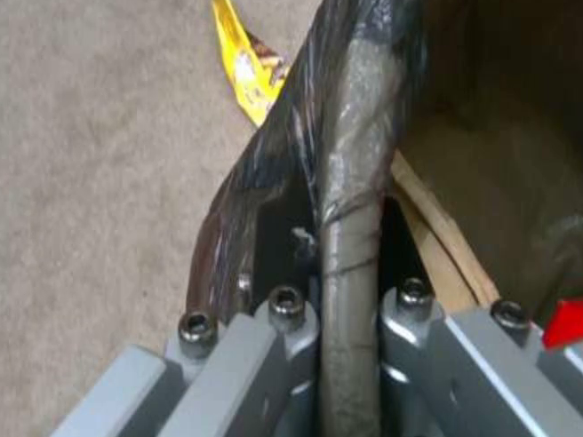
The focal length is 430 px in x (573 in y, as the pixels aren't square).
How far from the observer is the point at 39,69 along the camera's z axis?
52.3cm

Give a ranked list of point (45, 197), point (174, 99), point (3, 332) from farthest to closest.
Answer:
point (174, 99) > point (45, 197) > point (3, 332)

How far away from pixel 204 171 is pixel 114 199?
0.320ft

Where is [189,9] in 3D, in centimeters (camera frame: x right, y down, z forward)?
(-14.1, -21.8, 58.7)

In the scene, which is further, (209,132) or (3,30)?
(3,30)

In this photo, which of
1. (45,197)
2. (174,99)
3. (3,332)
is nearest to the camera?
(3,332)

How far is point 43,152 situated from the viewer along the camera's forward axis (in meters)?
0.468

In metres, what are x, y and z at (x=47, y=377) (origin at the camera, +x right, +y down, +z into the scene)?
(-0.210, 0.103, 0.364)

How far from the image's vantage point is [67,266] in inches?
16.15

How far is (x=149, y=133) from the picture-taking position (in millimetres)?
486

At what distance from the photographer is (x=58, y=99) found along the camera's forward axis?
503 millimetres

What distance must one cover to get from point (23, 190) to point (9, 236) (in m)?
0.044

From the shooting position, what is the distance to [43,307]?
39.1cm

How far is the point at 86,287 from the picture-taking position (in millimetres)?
402

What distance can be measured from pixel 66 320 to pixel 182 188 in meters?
0.148

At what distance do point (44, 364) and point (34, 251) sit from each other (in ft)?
0.306

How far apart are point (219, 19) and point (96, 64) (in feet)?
0.534

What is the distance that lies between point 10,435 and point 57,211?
168mm

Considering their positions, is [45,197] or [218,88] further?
[218,88]

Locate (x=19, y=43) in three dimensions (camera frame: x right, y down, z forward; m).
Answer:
(-0.356, -0.172, 0.541)

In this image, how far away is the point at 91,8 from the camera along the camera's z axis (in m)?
0.580

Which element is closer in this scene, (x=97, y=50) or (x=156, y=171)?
(x=156, y=171)

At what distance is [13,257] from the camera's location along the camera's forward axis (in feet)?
1.346
